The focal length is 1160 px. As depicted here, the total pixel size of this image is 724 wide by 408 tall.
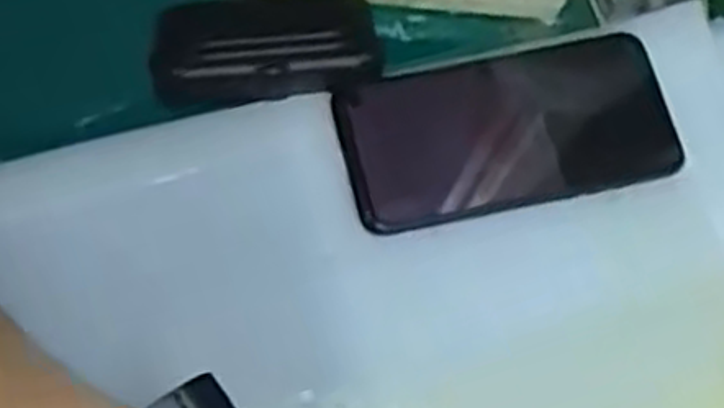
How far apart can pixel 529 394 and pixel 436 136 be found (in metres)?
0.124

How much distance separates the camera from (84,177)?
532 mm

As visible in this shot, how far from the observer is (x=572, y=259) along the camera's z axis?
543mm

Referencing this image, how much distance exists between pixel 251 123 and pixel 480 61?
0.379 feet

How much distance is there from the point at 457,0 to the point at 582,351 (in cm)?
18.3

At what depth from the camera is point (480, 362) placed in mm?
523

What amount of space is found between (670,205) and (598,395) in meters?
0.097

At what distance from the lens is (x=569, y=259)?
54.3 centimetres

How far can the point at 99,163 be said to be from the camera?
0.534 meters

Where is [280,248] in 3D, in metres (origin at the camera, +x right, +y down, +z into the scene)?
(-0.037, 0.020, 0.529)

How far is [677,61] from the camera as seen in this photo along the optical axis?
0.575 meters

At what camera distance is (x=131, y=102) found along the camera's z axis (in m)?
0.555

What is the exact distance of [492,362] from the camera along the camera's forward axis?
523 mm

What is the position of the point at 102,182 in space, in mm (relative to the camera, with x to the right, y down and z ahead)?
(-120, -10, 530)

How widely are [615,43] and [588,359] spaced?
0.523 feet

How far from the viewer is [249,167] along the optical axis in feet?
1.760

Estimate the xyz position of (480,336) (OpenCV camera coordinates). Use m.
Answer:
(0.053, 0.059, 0.527)

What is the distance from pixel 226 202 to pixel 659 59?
0.225 metres
